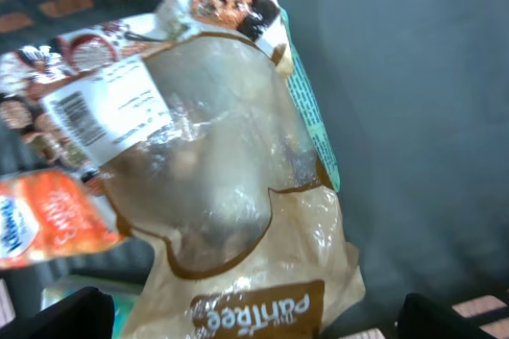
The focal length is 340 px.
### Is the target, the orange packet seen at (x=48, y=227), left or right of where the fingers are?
left

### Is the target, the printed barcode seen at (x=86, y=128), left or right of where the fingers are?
left

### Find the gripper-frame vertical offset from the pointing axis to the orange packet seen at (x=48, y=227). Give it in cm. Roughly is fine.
down 3 cm

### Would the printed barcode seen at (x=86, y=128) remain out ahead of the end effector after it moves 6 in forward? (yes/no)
no

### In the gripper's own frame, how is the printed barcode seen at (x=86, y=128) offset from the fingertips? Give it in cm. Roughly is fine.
left 8 cm / up 3 cm / forward 8 cm

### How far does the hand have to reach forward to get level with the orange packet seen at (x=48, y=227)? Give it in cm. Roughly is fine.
9 cm

